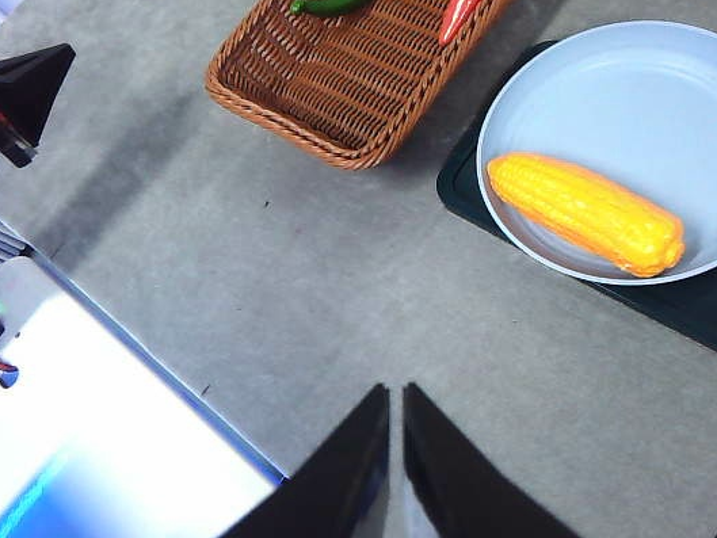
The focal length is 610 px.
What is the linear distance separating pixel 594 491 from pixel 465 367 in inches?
4.20

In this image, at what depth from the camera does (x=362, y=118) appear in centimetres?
51.1

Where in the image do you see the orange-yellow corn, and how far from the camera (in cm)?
(586, 213), 37.2 cm

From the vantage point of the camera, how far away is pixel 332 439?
0.096 m

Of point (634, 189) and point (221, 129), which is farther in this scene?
point (221, 129)

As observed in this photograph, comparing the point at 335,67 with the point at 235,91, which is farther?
the point at 335,67

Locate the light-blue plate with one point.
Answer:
(655, 95)

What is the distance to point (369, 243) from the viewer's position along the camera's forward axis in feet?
1.554

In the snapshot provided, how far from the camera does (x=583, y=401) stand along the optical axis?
14.85 inches

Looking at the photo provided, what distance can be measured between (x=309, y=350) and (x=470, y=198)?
166 millimetres

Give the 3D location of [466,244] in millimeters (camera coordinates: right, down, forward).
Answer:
(80, -18, 445)

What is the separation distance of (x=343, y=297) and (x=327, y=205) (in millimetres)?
84

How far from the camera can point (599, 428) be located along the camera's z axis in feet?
1.208

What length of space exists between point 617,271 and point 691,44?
0.173 metres

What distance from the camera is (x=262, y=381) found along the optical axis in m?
0.462

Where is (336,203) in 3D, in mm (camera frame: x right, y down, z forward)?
(-18, -53, 498)

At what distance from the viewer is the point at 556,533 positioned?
70 millimetres

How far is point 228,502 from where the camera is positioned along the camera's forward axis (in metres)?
0.434

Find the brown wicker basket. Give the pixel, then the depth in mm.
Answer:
(340,81), 536 mm

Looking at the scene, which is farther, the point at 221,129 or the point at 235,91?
the point at 221,129
